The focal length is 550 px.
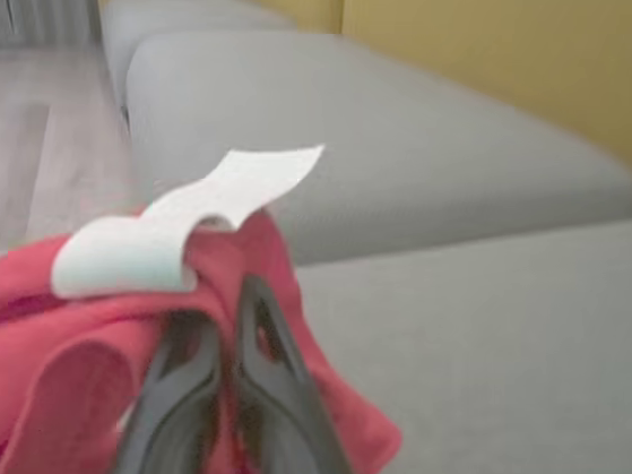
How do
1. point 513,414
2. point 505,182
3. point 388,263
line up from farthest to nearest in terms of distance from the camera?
point 505,182 > point 388,263 > point 513,414

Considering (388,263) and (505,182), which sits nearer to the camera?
(388,263)

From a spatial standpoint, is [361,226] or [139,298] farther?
[361,226]

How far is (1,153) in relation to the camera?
1.539m

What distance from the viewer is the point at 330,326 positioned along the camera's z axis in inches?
12.66

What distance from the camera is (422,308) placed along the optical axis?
345 mm

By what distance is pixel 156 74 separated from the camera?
1.055m

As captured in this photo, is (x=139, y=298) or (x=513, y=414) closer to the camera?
(x=139, y=298)

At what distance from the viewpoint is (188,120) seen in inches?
30.03

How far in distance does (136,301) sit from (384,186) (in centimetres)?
51.7

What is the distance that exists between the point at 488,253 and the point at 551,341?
11.2cm

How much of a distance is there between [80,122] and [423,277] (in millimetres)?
1746

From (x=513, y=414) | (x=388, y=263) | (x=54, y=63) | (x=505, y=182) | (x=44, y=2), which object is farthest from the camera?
(x=44, y=2)

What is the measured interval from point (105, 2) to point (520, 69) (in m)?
2.173

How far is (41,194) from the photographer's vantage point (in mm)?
1298

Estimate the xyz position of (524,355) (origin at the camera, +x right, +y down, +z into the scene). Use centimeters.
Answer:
(10.7, 6.2, 30.5)

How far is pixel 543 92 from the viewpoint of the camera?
0.929 metres

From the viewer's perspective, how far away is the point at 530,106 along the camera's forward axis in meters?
0.956

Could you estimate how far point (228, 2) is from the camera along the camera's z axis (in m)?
2.052

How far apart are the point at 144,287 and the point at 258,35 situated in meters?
1.337

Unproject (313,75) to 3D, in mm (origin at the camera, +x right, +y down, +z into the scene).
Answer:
(-5, -276, 961)

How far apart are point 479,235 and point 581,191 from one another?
0.140 metres

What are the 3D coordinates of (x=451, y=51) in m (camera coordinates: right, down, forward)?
(0.260, -0.362, 1.139)
